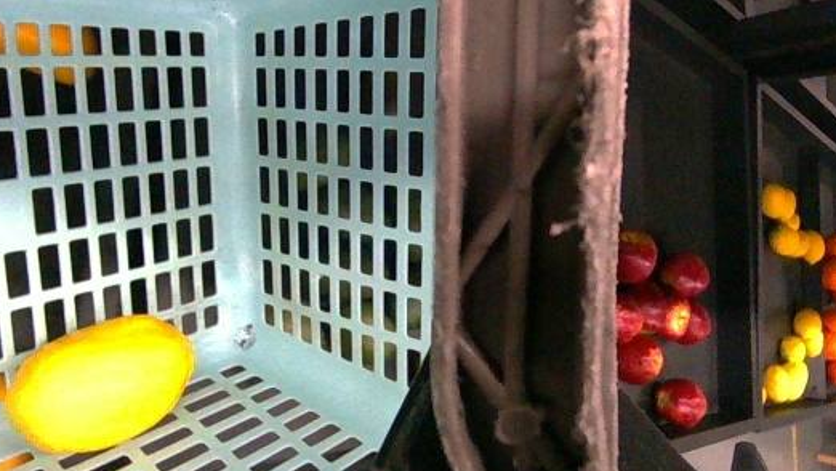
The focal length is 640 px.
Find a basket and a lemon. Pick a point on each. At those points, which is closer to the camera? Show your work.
Basket: at (325, 193), depth ≈ 32.7 cm
Lemon: at (101, 385), depth ≈ 28.7 cm
Depths: 28.7 < 32.7
Answer: lemon
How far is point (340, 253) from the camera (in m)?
0.328
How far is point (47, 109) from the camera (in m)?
0.294
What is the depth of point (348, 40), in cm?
30.8
